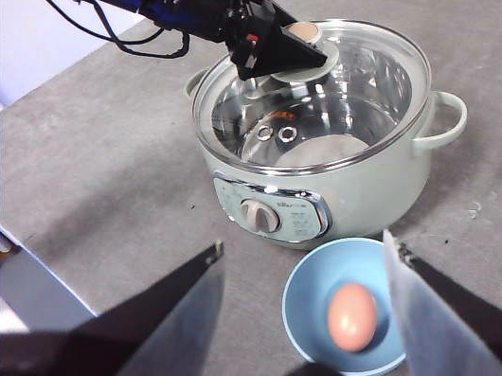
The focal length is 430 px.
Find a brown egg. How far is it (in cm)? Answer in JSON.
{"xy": [353, 316], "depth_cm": 36.2}
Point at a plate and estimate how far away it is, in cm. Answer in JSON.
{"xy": [307, 289], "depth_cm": 38.9}
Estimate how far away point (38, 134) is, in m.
0.684
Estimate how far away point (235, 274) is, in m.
0.454
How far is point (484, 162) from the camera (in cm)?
50.0
